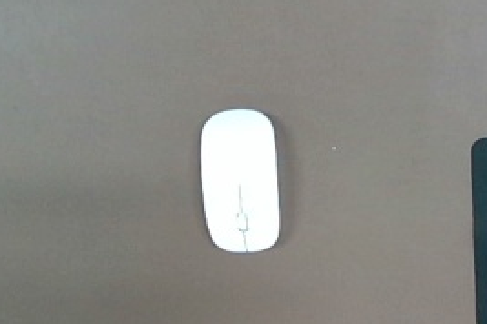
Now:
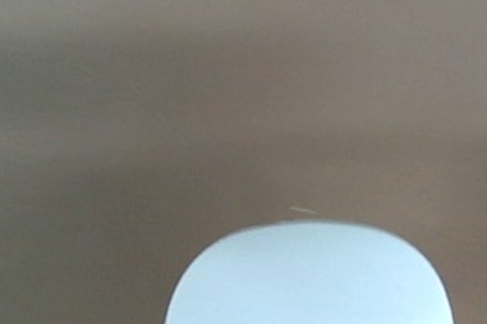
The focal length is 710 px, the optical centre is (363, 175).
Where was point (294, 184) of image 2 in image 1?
[336, 121]
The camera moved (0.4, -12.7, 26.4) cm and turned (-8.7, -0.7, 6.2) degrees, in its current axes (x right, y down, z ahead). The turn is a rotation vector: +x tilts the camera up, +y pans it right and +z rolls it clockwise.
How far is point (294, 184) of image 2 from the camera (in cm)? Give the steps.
Match in image 1: (336, 121)
Lens distortion: small
Corrected for the turn = (336, 121) rotated by (8.7, 0.7, -6.2) degrees = (332, 14)
Disparity in y = 14 - 184 = -170 px
Pixels from centre = 14 - 175 = -161 px
Depth = (focal length · move down - pixels from centre · move ahead) / disparity = (710 · (-12.7) - (-161) · 26.4) / (-170) = (-9017 - (-4250.4)) / (-170) = -4766.6 / (-170) = 28.0 cm
